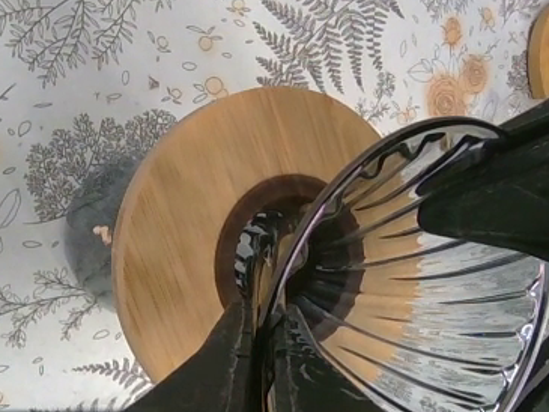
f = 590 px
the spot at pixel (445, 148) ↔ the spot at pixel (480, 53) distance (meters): 0.345
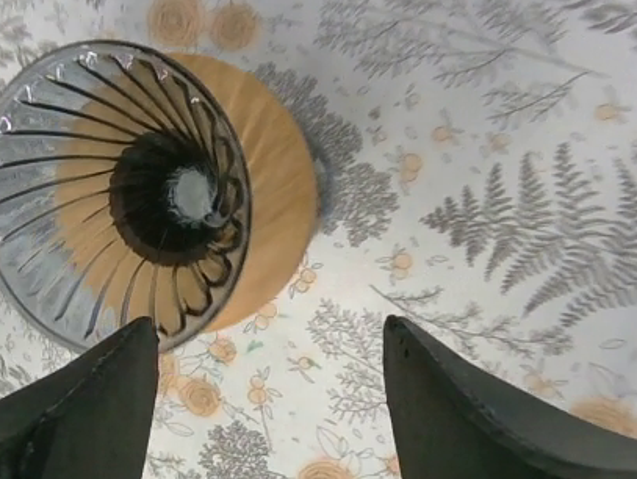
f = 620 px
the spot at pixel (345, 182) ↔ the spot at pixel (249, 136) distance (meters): 0.146
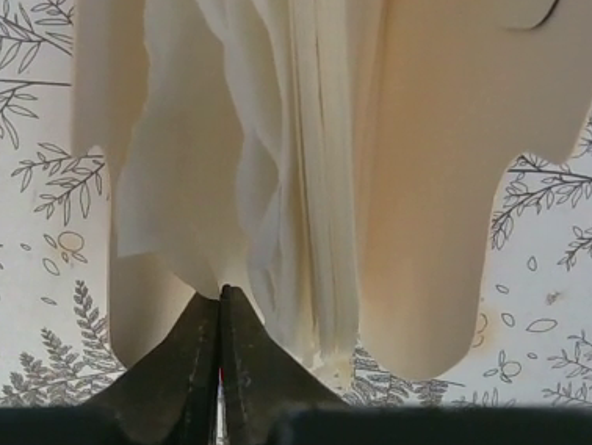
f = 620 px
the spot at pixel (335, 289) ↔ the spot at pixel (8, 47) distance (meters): 0.123
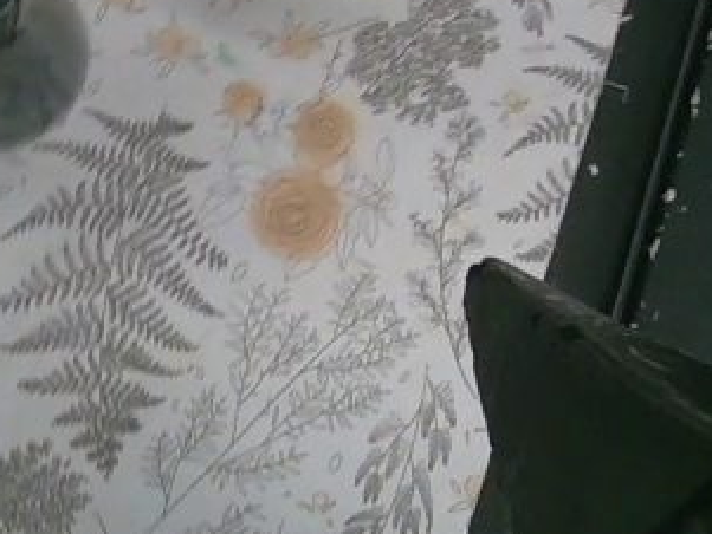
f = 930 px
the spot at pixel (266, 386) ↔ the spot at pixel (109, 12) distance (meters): 0.183
